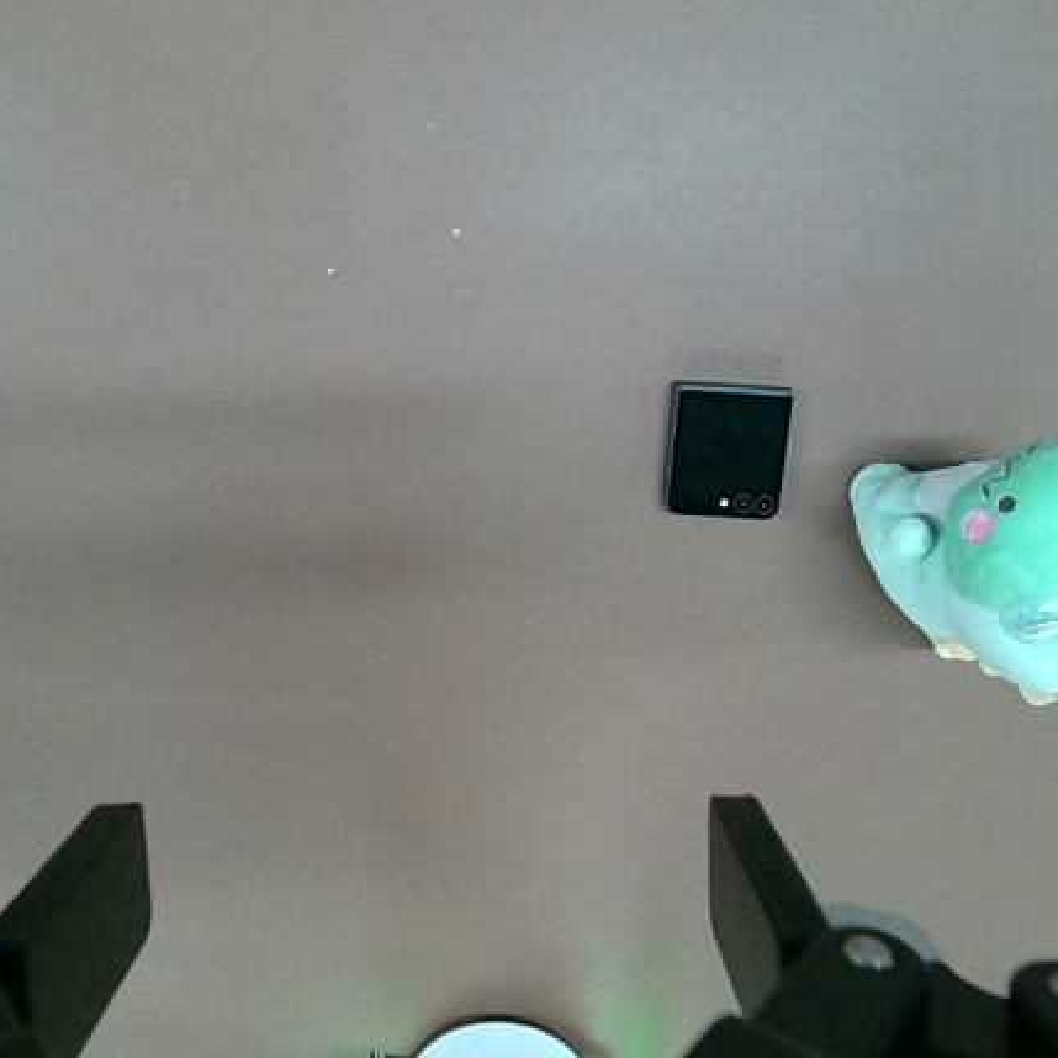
Prompt: Looking at the picture, what's the actual width of the phone at column 728, row 450? Use centimetres. A rough figure will do. Leave out the unit.
Response: 8

Prompt: Work out how far the phone at column 728, row 450 is from the camera's viewpoint. Use centimetres. A rough figure will do. Leave out the unit.
Response: 59

